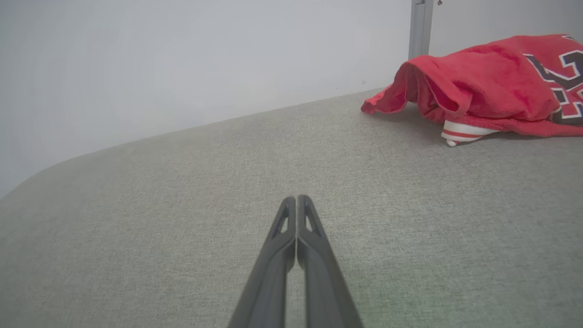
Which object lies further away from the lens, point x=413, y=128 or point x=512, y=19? point x=512, y=19
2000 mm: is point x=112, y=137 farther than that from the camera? nope
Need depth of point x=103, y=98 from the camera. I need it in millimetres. 582
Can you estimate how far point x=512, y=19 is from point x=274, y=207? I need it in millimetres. 758
